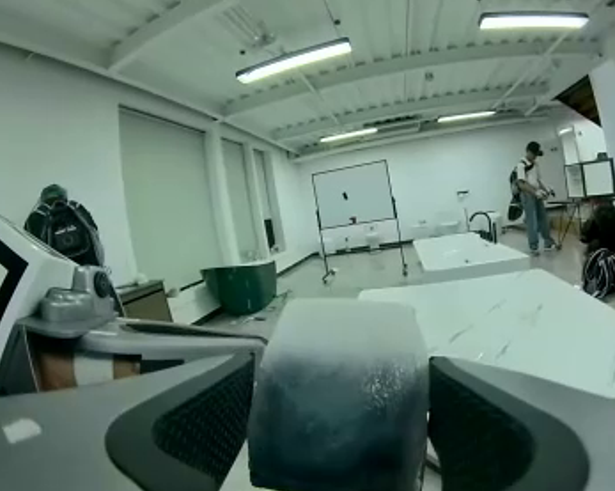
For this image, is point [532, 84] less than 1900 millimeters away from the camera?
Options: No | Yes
No
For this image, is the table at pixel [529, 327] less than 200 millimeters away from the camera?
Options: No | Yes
No
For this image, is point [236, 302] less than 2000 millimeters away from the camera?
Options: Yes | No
No
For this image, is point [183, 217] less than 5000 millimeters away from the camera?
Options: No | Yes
Yes
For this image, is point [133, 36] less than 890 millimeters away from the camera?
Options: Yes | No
No
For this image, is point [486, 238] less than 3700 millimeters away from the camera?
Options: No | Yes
Yes
